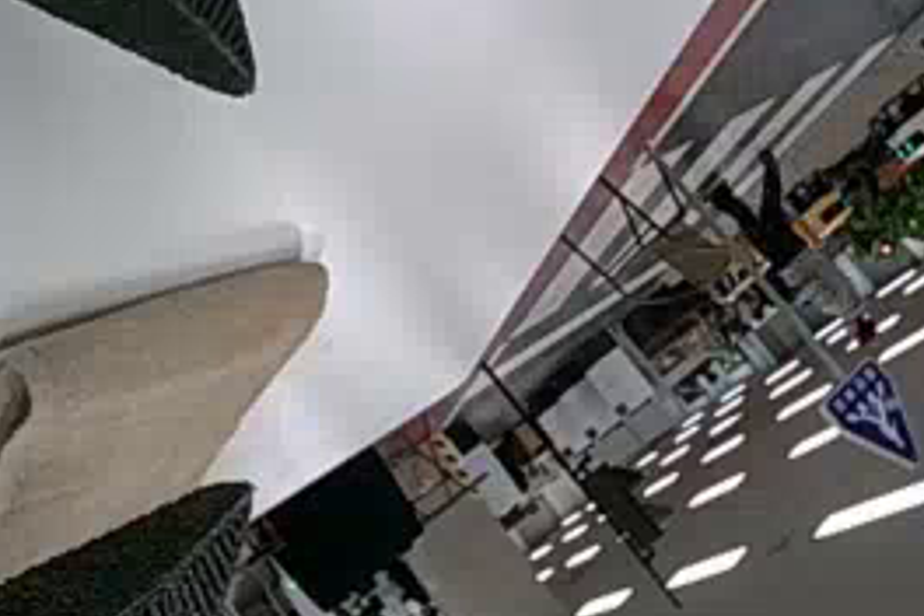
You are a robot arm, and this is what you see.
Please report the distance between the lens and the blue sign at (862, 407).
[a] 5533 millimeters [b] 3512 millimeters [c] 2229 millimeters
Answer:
b
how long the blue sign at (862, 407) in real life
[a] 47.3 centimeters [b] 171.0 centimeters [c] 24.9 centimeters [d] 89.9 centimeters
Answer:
a
